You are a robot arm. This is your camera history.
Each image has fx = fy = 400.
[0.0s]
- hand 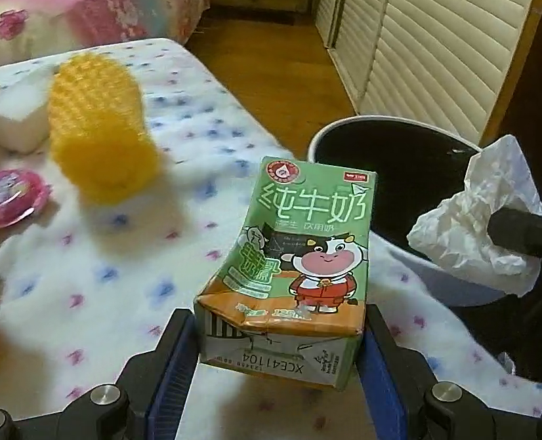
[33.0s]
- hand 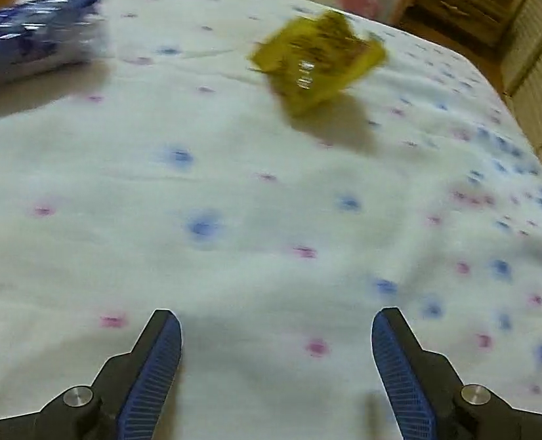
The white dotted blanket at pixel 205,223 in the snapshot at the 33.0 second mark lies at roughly 17.0 centimetres from the camera.
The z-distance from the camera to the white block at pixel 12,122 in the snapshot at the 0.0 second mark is 24.3 centimetres.
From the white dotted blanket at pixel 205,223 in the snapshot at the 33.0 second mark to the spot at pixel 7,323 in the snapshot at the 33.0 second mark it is 8.8 centimetres.
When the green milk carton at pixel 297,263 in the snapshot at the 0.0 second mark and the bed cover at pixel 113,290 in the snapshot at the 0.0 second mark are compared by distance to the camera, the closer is the green milk carton.
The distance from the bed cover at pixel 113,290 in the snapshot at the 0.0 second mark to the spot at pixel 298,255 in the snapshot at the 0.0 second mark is 11.8 centimetres.
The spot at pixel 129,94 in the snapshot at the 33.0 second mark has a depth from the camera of 21.2 centimetres.
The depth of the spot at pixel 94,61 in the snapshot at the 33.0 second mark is 22.4 centimetres.
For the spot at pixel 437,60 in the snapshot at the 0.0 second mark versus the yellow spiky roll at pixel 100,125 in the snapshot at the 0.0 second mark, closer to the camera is the yellow spiky roll at pixel 100,125 in the snapshot at the 0.0 second mark.
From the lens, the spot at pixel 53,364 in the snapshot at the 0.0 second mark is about 16.5 centimetres away.
